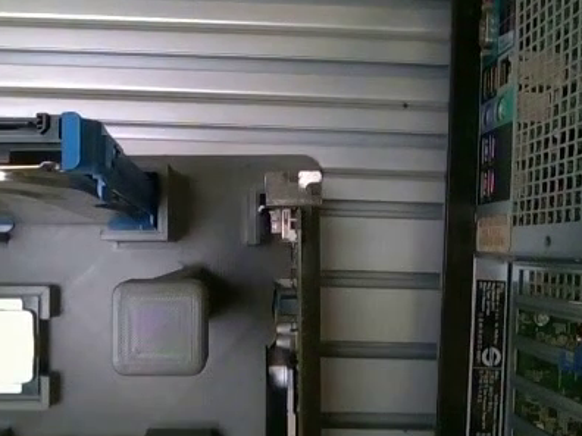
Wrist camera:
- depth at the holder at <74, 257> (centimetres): 30.9
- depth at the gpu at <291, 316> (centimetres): 24.8
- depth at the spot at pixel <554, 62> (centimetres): 24.7
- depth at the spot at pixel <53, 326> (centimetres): 30.5
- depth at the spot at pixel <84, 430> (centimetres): 30.3
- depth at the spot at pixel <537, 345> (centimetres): 28.4
